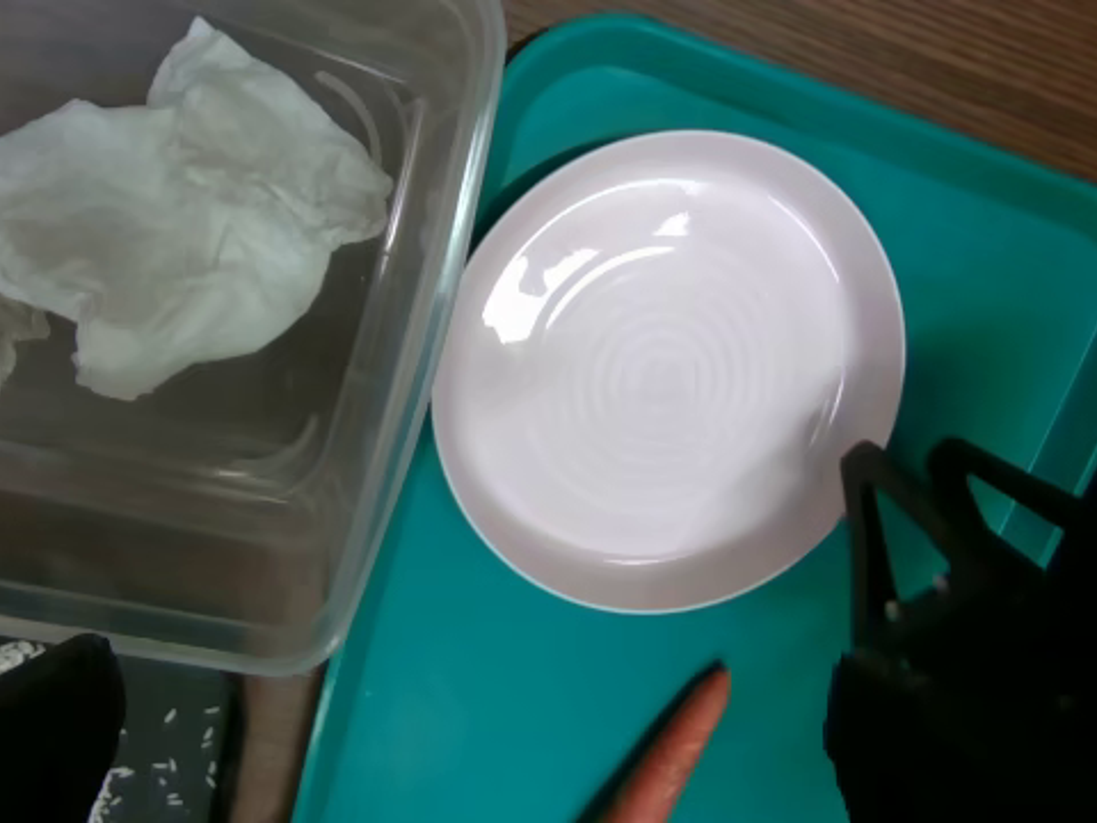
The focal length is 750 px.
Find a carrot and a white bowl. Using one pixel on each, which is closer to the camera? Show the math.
Carrot: at (661, 755), depth ≈ 32.9 cm
White bowl: at (670, 376), depth ≈ 29.8 cm
Comparison: 29.8 < 32.9
Answer: white bowl
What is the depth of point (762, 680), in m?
0.34
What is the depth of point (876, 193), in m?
0.29
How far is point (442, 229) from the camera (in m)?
0.18
